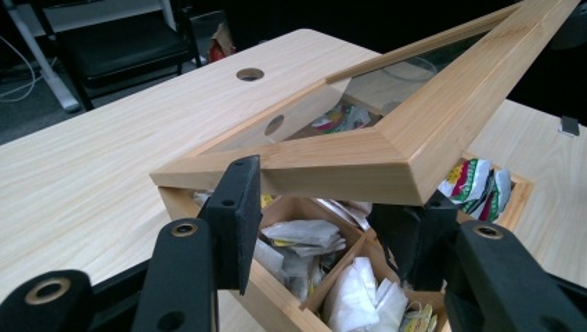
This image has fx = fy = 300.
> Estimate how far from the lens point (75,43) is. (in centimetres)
The camera is 108.4cm from point (75,43).
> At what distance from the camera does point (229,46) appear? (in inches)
Around 61.8in.
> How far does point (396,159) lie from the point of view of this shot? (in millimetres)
About 73mm.
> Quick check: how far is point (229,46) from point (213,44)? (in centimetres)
roughly 8.0cm
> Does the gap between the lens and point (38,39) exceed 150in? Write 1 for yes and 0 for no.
0
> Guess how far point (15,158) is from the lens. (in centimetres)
Looks like 36.8cm.
